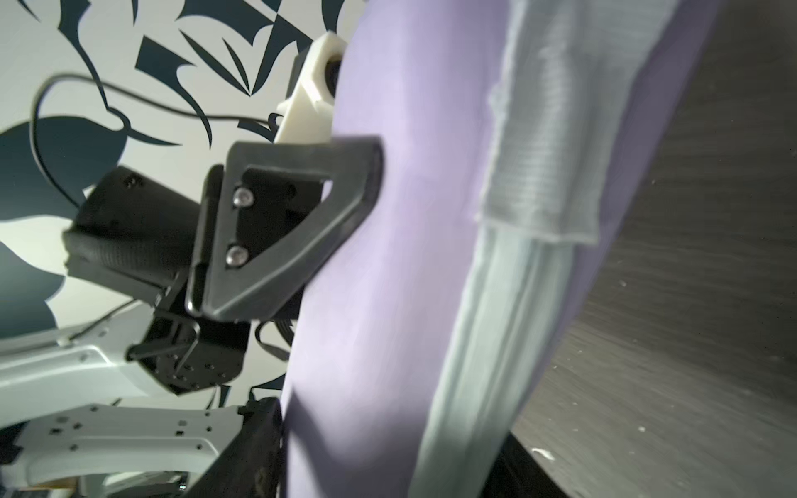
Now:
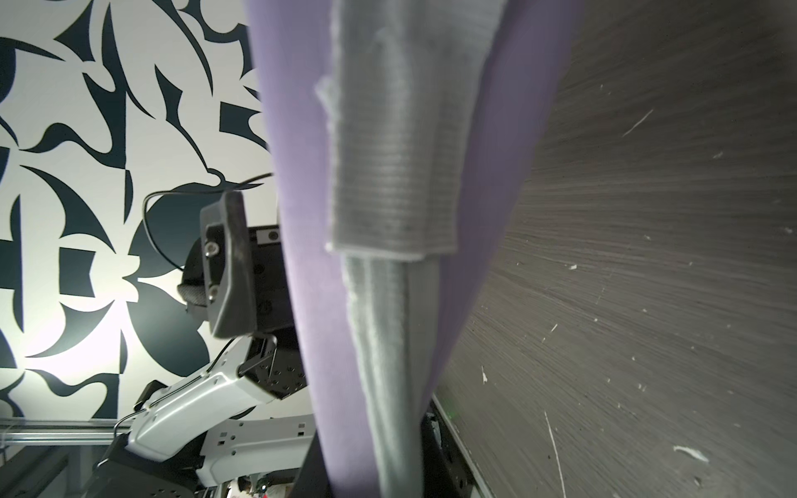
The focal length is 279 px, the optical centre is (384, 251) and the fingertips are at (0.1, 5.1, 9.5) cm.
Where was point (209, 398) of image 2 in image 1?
[65, 378]
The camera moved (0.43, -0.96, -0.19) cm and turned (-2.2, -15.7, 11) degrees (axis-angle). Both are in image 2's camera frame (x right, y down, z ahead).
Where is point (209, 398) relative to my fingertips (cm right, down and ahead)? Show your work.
In image 1: (65, 378)
Lens distortion: small, but non-square pixels can throw off triangulation
Depth ≈ 26.9 cm
Right of the camera ≈ -16.9 cm
Down from the camera ≈ 13.2 cm
From the fingertips = (right, down, depth) - fingertips = (-16.9, 13.2, 26.9) - (0.1, 5.1, 9.5) = (-17.0, 8.1, 17.4) cm
Between the fingers? no
